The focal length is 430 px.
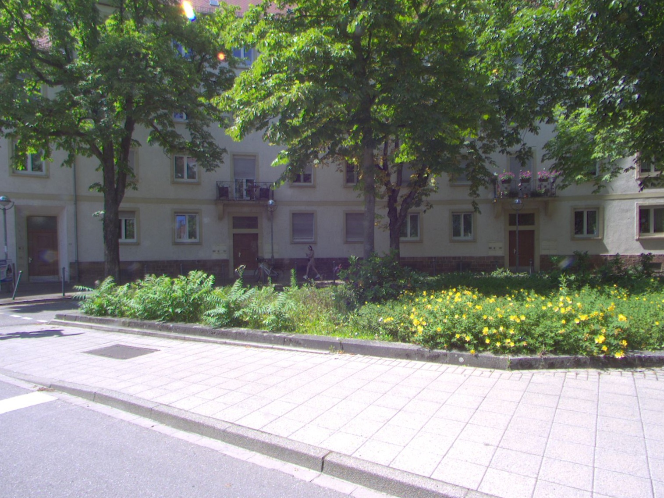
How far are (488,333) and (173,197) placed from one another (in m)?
20.3

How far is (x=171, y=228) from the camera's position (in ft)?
73.0

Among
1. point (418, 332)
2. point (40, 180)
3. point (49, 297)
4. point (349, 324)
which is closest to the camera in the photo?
point (418, 332)

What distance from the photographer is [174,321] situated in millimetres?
8448

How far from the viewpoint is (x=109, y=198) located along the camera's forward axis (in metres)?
17.8

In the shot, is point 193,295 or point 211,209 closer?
point 193,295

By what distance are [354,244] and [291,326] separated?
17.3m

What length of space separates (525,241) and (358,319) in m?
20.3

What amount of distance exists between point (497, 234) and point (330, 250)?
367 inches

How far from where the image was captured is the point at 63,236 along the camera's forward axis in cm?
2058

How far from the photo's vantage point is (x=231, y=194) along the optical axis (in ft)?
76.1

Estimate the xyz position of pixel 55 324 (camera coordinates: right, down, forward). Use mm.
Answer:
(-6382, 1680, 9856)

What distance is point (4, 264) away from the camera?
672 inches

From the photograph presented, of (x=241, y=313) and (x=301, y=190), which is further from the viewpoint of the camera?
(x=301, y=190)

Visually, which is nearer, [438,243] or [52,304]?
[52,304]

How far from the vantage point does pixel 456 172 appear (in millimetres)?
9304

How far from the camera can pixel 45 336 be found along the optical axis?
8.33 m

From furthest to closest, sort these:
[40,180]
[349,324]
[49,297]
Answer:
[40,180] → [49,297] → [349,324]

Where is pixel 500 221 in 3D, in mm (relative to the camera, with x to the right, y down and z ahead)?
(9350, -1476, 23948)

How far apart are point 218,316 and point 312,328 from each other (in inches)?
76.8

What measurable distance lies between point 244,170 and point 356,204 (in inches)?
253

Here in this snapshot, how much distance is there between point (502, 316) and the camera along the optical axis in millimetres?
5128

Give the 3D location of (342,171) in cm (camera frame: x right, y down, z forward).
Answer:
(54, -370, 2150)
